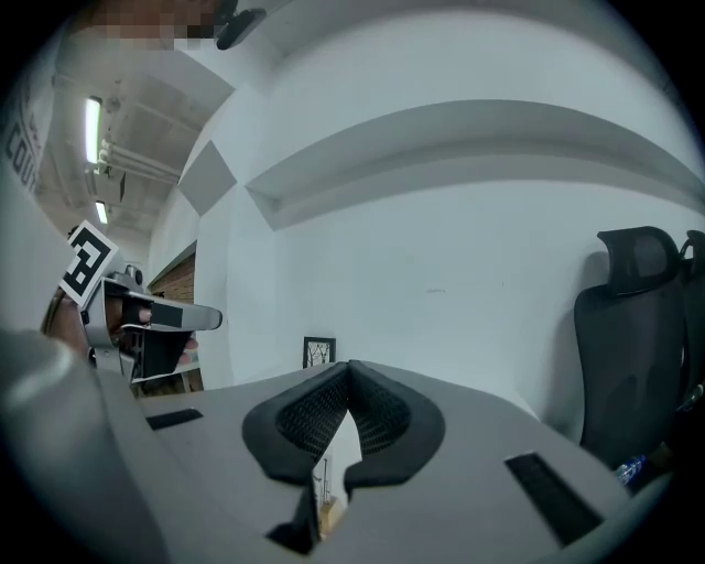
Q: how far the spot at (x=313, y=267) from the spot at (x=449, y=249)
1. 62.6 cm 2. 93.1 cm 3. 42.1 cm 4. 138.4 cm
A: 3
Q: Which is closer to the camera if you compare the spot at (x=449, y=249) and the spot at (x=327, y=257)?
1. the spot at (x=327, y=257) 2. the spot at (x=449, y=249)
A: 2
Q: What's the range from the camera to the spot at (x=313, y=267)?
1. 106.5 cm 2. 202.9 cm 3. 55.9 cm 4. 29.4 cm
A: 3
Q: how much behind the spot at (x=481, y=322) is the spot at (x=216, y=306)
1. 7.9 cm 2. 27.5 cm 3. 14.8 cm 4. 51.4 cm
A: 3
